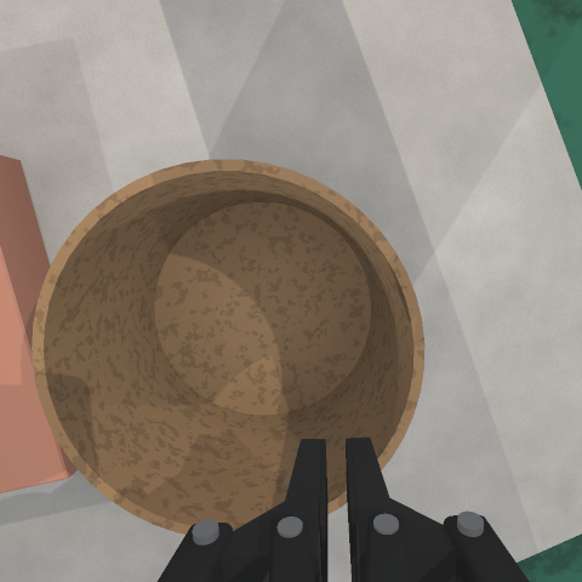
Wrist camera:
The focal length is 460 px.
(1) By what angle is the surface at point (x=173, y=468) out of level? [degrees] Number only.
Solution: 89
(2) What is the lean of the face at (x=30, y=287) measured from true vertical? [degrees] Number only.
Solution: 0
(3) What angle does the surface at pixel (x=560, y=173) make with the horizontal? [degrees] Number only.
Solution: 0
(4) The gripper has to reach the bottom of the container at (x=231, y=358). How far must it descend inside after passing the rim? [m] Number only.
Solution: 0.09
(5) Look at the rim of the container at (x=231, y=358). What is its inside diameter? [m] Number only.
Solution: 0.11
